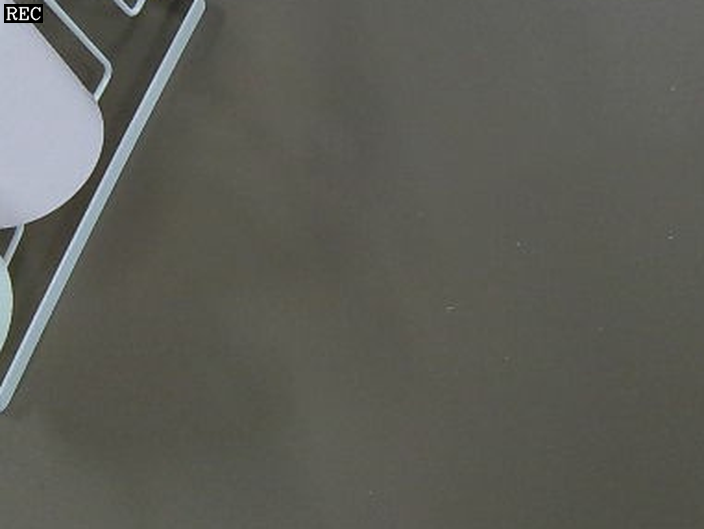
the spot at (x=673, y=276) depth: 414 millimetres
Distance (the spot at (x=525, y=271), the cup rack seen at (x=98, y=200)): 209 millimetres
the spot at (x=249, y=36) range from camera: 439 millimetres
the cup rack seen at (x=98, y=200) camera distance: 418 millimetres
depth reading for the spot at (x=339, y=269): 418 millimetres
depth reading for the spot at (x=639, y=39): 436 millimetres
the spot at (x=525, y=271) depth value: 416 millimetres
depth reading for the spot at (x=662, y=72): 433 millimetres
